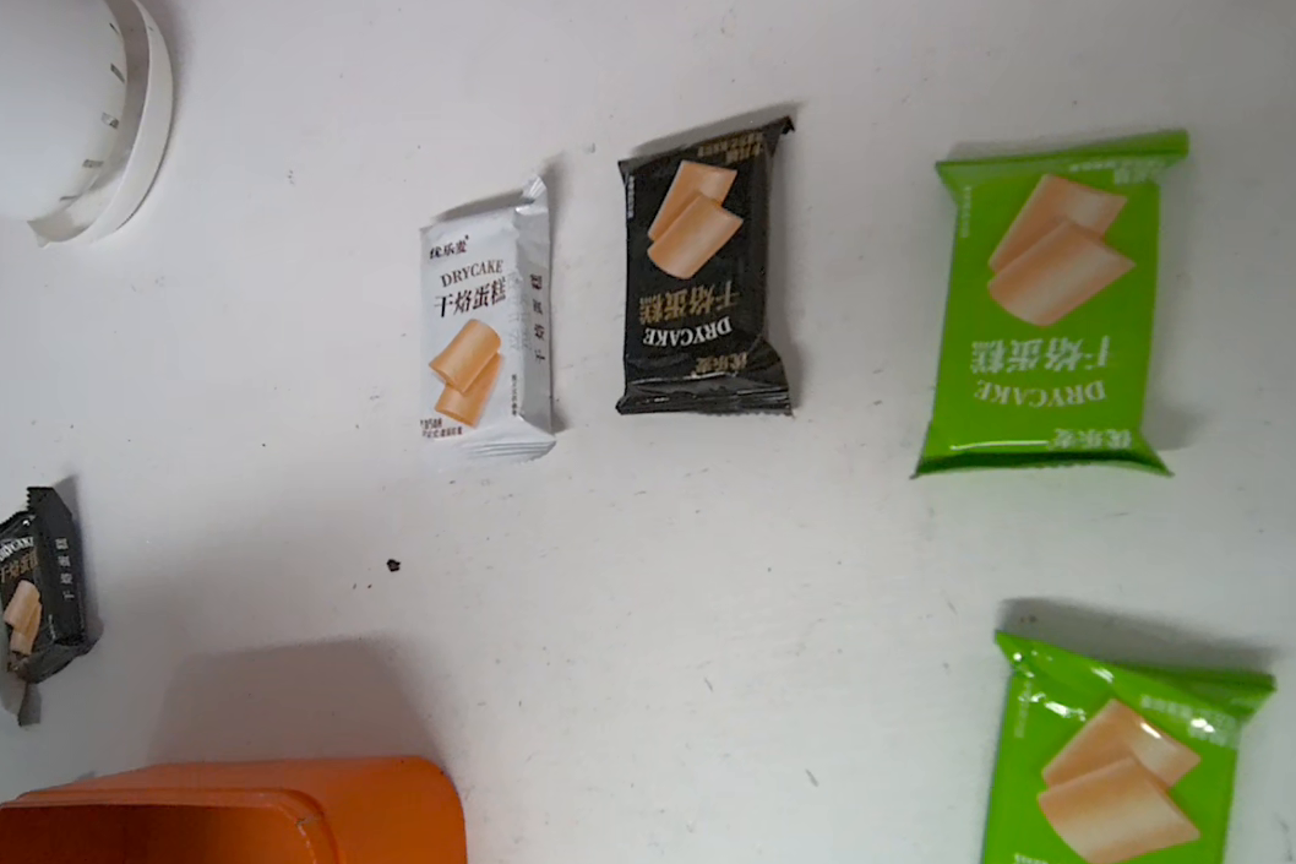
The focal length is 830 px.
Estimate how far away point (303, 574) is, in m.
0.32
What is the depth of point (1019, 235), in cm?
19.6
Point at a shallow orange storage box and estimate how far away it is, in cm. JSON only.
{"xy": [185, 847], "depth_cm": 33.5}
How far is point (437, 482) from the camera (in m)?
0.29
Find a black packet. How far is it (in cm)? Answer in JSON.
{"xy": [700, 362], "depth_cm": 23.2}
